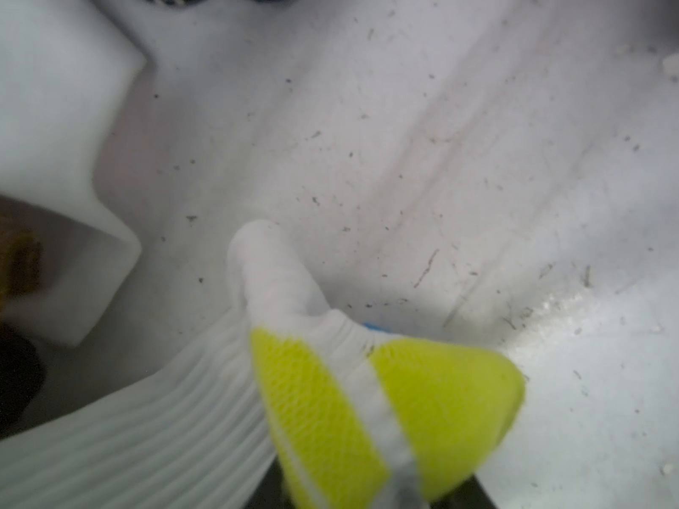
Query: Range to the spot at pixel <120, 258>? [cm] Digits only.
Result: 10.3
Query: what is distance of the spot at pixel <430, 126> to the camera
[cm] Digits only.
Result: 8.3
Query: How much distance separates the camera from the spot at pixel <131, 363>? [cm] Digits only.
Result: 10.7
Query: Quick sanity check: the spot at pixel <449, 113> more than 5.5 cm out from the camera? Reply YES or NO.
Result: YES
